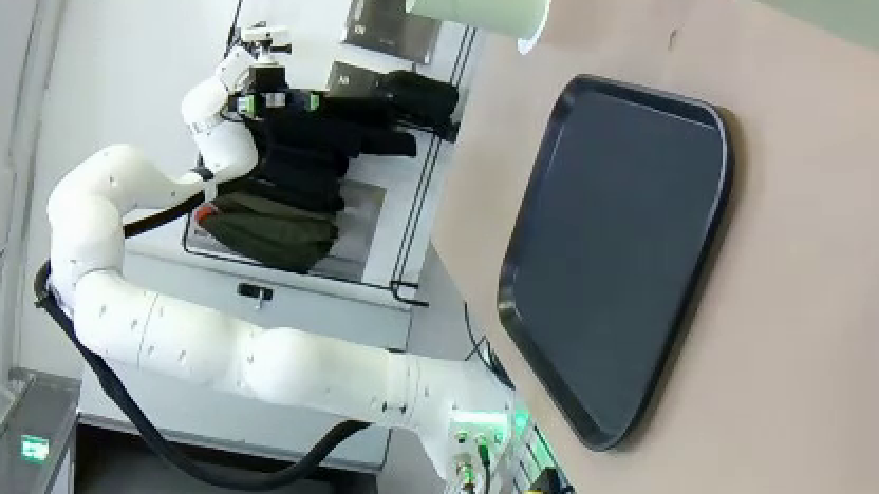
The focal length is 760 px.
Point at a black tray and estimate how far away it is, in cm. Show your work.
Position in the image: (630, 182)
Endpoints: (559, 406), (661, 93)
Size in pixels = sqrt((661 - 559)**2 + (406 - 93)**2) = 329 px
True size ~ 26.5 cm
Distance = focal length * true size / size in pixels = 760 * 26.5 / 329 = 61.2 cm
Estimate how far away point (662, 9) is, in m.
0.599
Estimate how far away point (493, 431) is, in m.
1.074
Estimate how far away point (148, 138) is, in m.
3.927
